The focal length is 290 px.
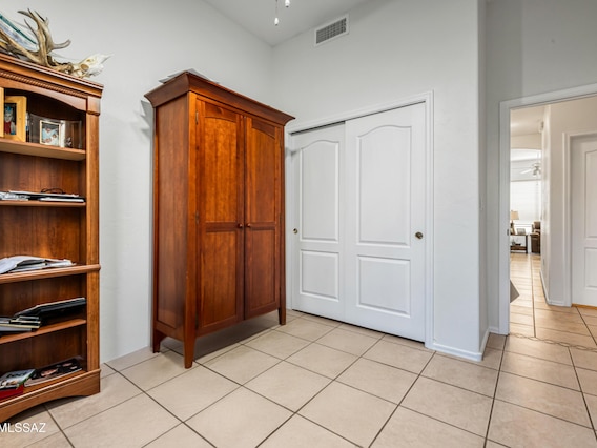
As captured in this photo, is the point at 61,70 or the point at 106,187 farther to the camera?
the point at 106,187

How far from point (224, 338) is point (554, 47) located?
4029 millimetres

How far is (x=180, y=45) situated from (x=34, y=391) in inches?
112

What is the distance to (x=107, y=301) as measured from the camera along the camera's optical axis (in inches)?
87.7

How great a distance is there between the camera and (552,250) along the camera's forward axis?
3900 millimetres

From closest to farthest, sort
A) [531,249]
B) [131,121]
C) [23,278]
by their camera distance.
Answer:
1. [23,278]
2. [131,121]
3. [531,249]

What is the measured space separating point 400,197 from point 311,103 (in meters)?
1.53

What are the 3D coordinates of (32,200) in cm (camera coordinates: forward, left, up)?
(164, 154, 14)

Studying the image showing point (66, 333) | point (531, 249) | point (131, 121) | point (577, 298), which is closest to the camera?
point (66, 333)

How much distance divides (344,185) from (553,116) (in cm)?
316

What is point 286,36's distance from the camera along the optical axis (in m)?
3.51

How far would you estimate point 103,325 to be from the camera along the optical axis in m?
2.21

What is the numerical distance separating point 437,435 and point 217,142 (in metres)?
2.39

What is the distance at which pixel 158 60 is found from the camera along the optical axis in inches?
99.3

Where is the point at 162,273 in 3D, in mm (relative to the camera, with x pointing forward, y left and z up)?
(2395, 1139, -417)

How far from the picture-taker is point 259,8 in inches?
120

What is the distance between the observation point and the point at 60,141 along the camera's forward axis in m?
1.80

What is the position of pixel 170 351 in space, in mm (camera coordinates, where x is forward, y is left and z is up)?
(2464, 1099, -1096)

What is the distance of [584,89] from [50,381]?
448 centimetres

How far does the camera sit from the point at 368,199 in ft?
9.65

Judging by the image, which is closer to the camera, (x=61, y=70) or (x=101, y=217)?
(x=61, y=70)

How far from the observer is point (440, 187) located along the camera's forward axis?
8.26 feet

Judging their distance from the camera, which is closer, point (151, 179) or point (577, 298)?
point (151, 179)
